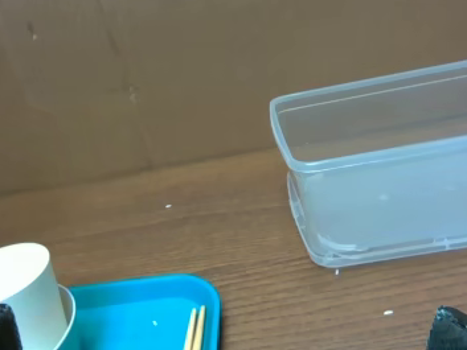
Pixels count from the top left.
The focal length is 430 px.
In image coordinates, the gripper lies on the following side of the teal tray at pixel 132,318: right.
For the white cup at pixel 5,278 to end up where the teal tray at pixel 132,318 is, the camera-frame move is 8.2 cm to the right, 4.9 cm down and 5.5 cm forward.
